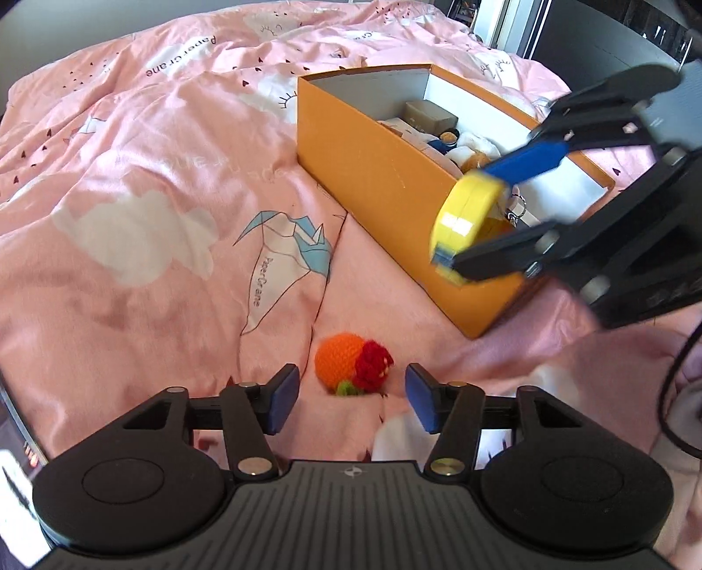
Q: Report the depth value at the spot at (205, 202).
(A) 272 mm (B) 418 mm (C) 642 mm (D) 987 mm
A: (A)
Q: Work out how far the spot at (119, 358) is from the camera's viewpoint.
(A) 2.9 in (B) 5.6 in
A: (B)
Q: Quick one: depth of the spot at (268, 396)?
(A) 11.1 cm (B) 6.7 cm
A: (A)
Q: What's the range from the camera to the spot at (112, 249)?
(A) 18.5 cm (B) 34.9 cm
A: (A)
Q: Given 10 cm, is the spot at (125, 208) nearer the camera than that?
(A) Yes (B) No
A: (B)
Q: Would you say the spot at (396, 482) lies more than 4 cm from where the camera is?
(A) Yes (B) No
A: (A)
